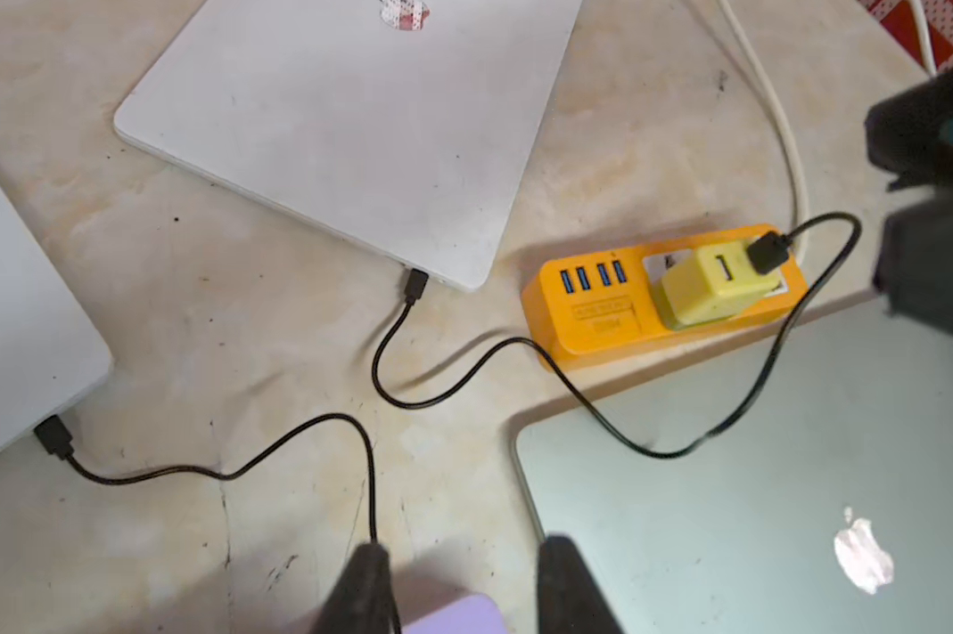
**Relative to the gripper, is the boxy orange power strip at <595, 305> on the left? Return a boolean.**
False

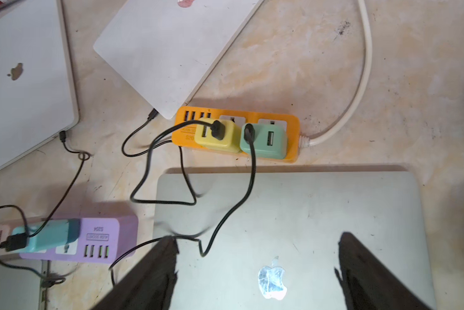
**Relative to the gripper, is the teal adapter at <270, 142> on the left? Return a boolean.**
False

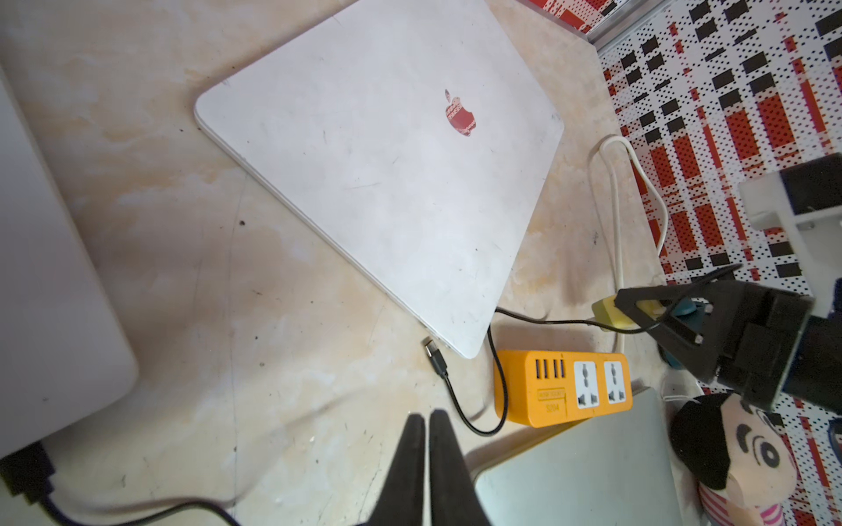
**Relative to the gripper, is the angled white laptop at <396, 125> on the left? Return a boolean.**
True

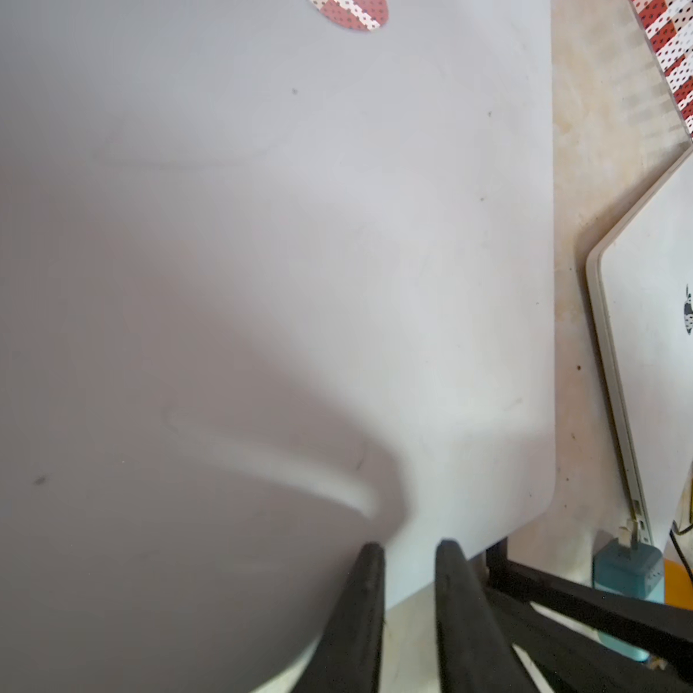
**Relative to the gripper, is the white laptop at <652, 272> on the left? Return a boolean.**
False

